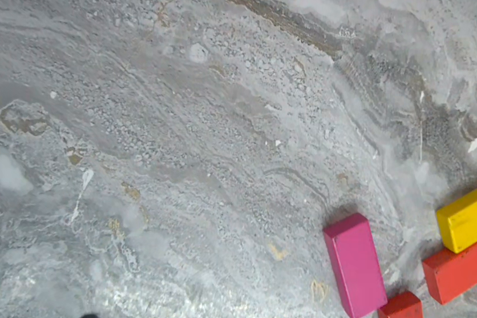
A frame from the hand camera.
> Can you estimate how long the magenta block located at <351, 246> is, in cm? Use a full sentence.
The actual length of the magenta block located at <351, 246> is close to 6.3 cm.
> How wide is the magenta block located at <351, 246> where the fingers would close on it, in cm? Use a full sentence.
Edge to edge, the magenta block located at <351, 246> spans 3.1 cm.
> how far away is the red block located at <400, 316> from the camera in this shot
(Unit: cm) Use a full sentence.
The camera is separated from the red block located at <400, 316> by 26.6 cm.
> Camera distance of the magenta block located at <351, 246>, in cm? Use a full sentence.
The magenta block located at <351, 246> lies at roughly 24.7 cm from the camera.
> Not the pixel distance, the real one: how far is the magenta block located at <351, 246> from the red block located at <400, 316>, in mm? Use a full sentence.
The actual distance between the magenta block located at <351, 246> and the red block located at <400, 316> is close to 66 mm.
